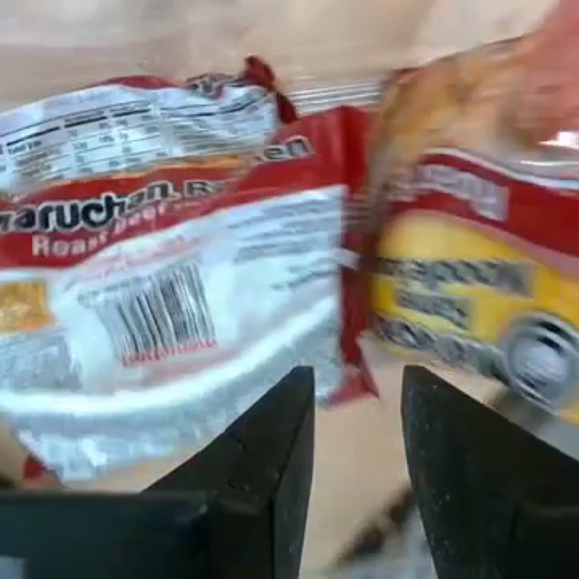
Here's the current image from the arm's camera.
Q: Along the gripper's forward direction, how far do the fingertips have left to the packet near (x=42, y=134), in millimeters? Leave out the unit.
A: 91
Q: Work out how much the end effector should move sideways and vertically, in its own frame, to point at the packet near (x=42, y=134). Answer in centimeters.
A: left by 10.2, then up by 4.6
